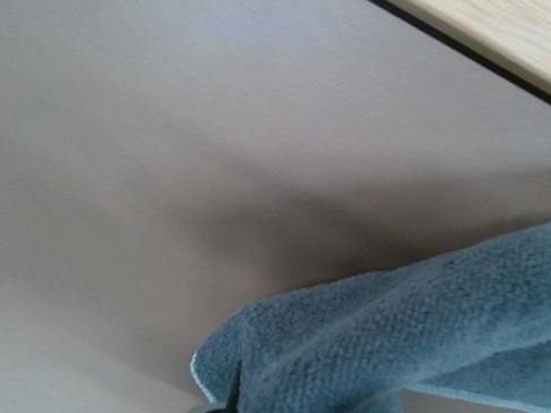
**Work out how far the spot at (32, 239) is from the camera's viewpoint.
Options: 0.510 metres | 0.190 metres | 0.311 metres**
0.190 metres

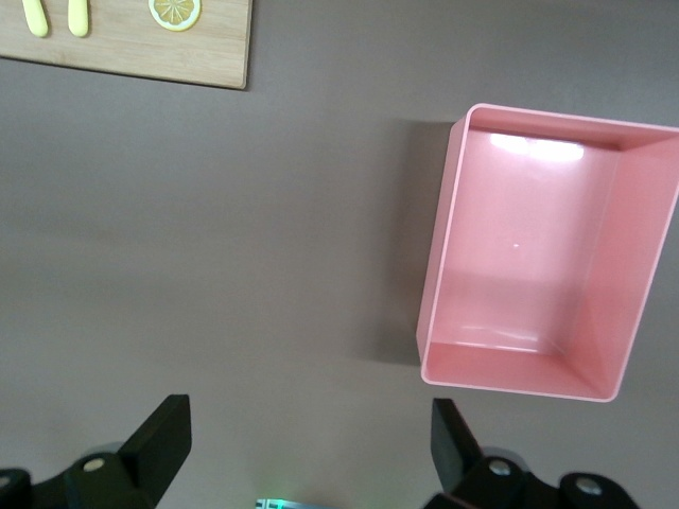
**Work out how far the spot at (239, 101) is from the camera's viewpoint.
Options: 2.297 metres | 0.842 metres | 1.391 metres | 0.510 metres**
0.510 metres

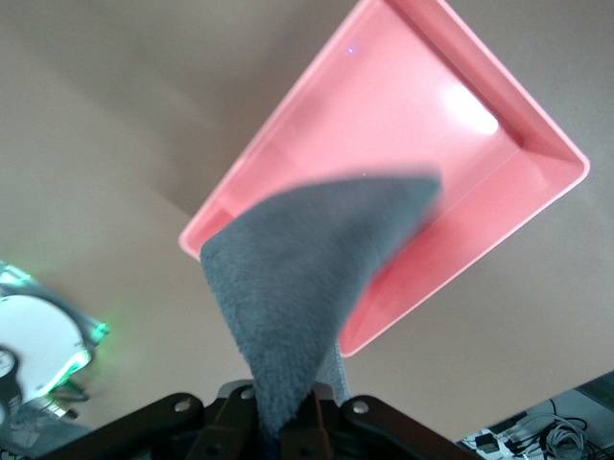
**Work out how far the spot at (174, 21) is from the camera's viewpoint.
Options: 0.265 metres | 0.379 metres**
0.379 metres

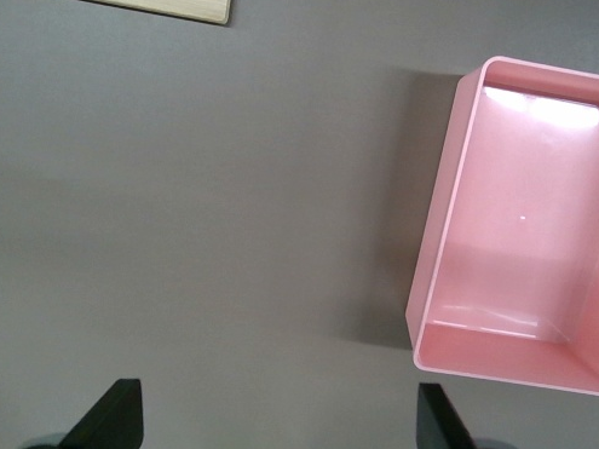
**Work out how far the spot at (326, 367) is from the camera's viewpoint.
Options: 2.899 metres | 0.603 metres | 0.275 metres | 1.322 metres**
0.603 metres

